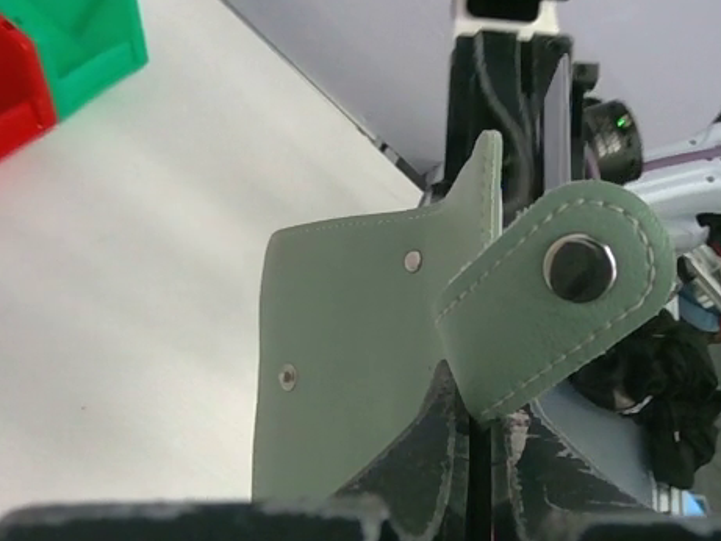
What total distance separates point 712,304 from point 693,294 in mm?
61

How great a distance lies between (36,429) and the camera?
48.2 cm

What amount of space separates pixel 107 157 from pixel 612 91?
1.842 ft

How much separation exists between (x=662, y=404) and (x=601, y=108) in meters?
0.66

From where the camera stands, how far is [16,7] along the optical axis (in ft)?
2.04

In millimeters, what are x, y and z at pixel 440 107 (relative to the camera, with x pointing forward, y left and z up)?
(888, -107, 215)

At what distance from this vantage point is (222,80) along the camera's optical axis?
2.446 feet

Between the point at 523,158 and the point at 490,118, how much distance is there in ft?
0.14

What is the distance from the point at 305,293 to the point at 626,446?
86.0 cm

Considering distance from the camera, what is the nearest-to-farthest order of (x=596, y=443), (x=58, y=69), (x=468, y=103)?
(x=468, y=103), (x=58, y=69), (x=596, y=443)

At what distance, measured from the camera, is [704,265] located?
56.37 inches

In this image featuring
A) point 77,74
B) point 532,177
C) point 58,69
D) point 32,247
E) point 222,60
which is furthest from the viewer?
point 222,60

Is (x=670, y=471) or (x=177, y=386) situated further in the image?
(x=670, y=471)

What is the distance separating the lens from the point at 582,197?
0.09 metres

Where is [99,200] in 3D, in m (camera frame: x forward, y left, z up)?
(0.589, 0.203, 0.055)

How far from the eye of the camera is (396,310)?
155 millimetres

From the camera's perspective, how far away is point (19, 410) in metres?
0.48

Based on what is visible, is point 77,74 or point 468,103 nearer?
point 468,103

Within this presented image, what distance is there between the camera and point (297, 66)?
0.84m

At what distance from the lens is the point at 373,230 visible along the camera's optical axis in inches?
6.59

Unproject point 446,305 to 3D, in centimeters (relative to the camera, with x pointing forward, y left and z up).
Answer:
(10.8, -1.4, -0.6)

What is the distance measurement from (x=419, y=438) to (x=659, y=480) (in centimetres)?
96.5

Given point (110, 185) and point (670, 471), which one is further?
point (670, 471)
